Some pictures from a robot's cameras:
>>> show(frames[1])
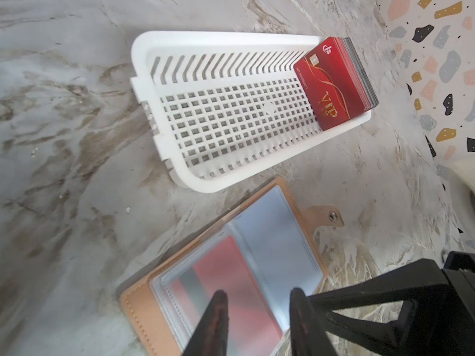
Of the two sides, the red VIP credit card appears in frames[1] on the right.
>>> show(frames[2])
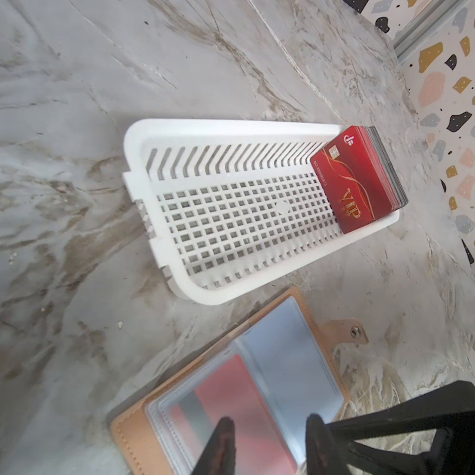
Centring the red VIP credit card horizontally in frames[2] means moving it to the left.
